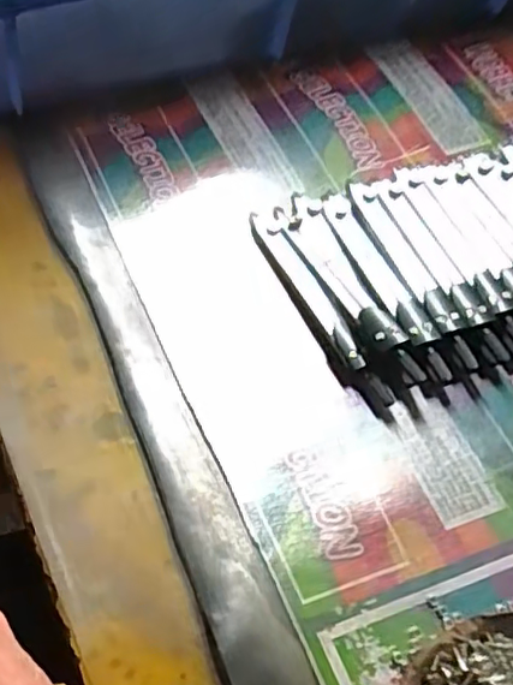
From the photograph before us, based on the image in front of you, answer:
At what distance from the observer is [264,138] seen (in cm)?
38.4

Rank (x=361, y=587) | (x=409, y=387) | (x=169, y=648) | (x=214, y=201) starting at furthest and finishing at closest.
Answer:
(x=214, y=201) → (x=409, y=387) → (x=361, y=587) → (x=169, y=648)

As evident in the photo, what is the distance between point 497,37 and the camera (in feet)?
1.506

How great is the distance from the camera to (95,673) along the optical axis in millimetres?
228

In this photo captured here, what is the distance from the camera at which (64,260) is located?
0.317 m

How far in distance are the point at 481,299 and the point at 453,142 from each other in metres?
0.120

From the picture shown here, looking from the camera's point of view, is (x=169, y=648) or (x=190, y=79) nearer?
(x=169, y=648)

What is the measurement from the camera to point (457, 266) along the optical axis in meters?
0.335

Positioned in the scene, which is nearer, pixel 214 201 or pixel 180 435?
pixel 180 435

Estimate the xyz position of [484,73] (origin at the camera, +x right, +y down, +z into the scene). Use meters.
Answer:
(0.125, -0.151, 0.443)

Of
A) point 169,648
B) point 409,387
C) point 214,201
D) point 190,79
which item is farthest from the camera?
point 190,79

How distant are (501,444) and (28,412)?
200mm

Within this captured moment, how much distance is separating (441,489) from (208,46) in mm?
254

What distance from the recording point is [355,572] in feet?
0.879

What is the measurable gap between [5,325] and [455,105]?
0.283 m

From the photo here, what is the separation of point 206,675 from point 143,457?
8.6cm

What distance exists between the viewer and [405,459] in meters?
0.300

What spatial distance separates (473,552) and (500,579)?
13 millimetres

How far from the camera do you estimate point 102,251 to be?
1.068 feet

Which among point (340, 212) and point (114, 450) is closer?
point (114, 450)

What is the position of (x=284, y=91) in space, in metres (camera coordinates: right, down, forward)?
(0.011, -0.139, 0.411)

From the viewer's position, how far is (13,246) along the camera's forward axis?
1.047 ft

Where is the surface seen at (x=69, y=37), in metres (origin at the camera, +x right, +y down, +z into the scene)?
(-0.090, -0.142, 0.326)
